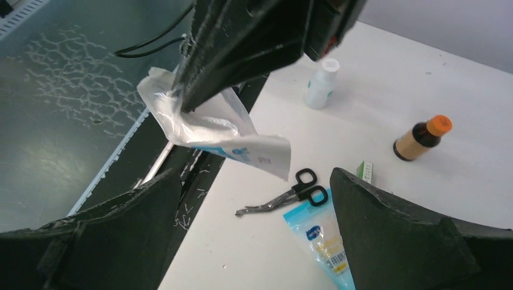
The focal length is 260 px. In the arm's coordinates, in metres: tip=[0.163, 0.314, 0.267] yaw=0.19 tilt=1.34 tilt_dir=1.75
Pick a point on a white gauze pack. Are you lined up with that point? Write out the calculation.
White gauze pack: pixel (214, 129)
Spot straight below the gripper: (248, 233)
Offset right in the picture ~ -0.023 m
Offset up in the picture ~ 0.021 m
Picture right, in the arm's axes = (cos(yaw), sin(yaw)) = (cos(0.19), sin(0.19)) = (0.982, 0.189)
Picture up, in the arm's axes = (-sin(yaw), cos(yaw)) = (-0.189, 0.982)
Move = offset right * picture right + offset up * picture up = -0.023 * (0.982, 0.189) + 0.021 * (-0.189, 0.982) = (-0.027, 0.016) m
New position = tip + move = (0.163, 0.314) + (-0.027, 0.016) = (0.136, 0.330) m
Distance to move = sqrt((-0.027)**2 + 0.016**2) = 0.031 m
Lined up (within 0.02 m)? 0.031 >= 0.02, so no
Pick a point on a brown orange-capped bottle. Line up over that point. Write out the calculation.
Brown orange-capped bottle: pixel (421, 139)
Spot straight below the gripper: (248, 233)
Offset right in the picture ~ 0.261 m
Offset up in the picture ~ 0.130 m
Picture right, in the arm's axes = (cos(yaw), sin(yaw)) = (cos(0.19), sin(0.19)) = (0.982, 0.189)
Picture up, in the arm's axes = (-sin(yaw), cos(yaw)) = (-0.189, 0.982)
Move = offset right * picture right + offset up * picture up = 0.261 * (0.982, 0.189) + 0.130 * (-0.189, 0.982) = (0.232, 0.177) m
New position = tip + move = (0.163, 0.314) + (0.232, 0.177) = (0.395, 0.491) m
Distance to move = sqrt(0.232**2 + 0.177**2) = 0.292 m
Lined up already (within 0.02 m)? 0.292 >= 0.02, so no
